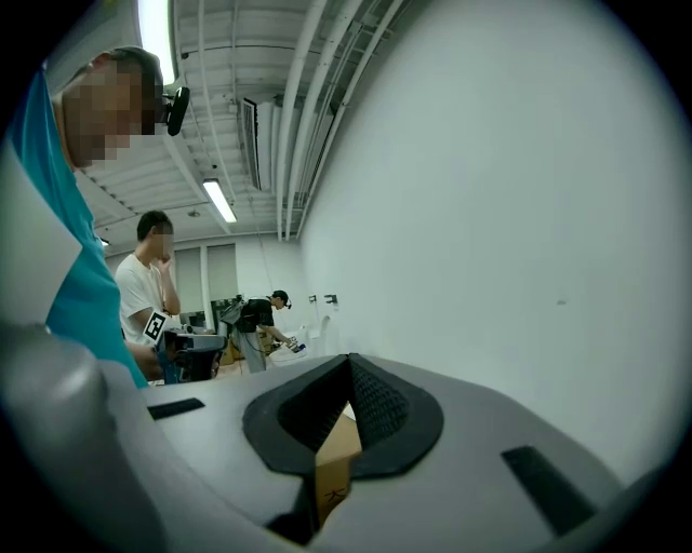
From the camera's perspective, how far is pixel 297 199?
94.01 inches

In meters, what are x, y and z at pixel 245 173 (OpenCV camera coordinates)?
(-1.435, -1.425, 1.852)

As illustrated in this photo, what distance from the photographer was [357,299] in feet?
4.30

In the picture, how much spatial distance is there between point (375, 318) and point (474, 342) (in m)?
0.66

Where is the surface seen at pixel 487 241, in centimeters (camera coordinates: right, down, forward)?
(42.9, -10.2, 40.8)

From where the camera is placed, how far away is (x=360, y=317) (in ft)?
4.22

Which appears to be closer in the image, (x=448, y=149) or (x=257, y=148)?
(x=448, y=149)

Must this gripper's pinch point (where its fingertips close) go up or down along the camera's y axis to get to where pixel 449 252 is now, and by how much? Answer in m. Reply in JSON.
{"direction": "up", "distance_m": 0.135}

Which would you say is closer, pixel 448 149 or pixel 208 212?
pixel 448 149

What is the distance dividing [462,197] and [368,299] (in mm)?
855

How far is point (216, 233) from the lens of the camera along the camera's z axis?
3.10 metres

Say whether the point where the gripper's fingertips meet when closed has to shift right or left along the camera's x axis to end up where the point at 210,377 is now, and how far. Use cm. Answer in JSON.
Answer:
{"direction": "left", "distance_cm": 27.5}

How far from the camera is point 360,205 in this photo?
1089 mm

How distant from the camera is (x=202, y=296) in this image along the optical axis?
9.917ft

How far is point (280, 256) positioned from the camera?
375.9cm

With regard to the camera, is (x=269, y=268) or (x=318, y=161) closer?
(x=318, y=161)

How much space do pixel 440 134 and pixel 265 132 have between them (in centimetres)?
154.8

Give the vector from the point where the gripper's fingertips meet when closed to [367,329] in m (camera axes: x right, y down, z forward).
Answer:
(0.153, 0.375, 1.099)

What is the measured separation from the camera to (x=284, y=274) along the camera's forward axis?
3740 millimetres

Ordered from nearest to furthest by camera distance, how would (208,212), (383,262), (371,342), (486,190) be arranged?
1. (486,190)
2. (383,262)
3. (371,342)
4. (208,212)

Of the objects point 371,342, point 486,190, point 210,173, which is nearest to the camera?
point 486,190

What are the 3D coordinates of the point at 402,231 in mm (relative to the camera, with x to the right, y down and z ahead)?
(267, -209, 757)

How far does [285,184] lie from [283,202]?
0.54 metres

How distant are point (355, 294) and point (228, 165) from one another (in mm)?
2278

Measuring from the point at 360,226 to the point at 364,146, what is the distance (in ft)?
1.84

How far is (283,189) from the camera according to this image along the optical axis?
2.10 m

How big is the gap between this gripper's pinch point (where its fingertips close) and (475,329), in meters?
0.59
